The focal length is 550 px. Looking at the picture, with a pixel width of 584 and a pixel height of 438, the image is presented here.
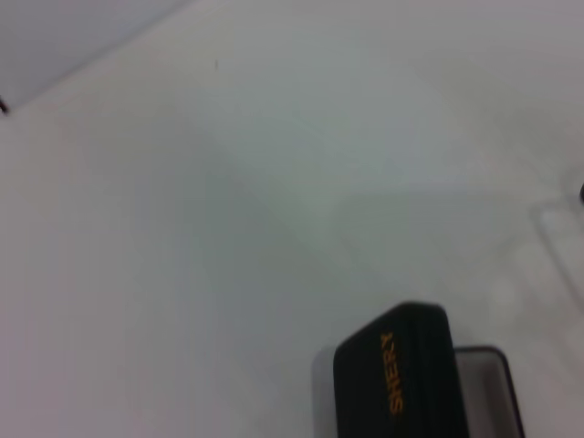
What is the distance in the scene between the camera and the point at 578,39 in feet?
1.30

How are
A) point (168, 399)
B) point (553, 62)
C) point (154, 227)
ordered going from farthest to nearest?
point (553, 62) > point (154, 227) > point (168, 399)

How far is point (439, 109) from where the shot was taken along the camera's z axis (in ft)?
1.19

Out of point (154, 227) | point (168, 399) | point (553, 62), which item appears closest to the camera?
point (168, 399)

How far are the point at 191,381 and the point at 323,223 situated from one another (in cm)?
11.2

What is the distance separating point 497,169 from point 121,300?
0.23 meters

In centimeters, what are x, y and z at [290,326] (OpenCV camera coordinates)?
(0.2, 5.4, 28.8)

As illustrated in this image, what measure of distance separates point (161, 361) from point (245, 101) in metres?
0.18

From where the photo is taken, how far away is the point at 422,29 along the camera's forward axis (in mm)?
409

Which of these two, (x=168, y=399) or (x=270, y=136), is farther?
(x=270, y=136)

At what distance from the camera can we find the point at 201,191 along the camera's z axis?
334mm

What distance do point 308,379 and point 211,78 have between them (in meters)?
0.22

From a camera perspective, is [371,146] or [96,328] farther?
[371,146]

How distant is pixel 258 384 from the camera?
27.3cm

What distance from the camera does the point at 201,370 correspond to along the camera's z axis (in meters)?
0.28

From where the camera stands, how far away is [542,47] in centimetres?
39.4

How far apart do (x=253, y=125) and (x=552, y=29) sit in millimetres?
230

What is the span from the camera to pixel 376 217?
0.32 meters

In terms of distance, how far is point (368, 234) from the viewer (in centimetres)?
31.3

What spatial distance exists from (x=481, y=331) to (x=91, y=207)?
229 millimetres

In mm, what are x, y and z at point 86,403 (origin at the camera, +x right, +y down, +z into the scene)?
(-97, 89, 273)

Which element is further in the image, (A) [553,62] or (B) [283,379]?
(A) [553,62]

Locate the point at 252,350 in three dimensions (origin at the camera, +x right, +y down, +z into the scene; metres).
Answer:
(-0.017, 0.066, 0.282)
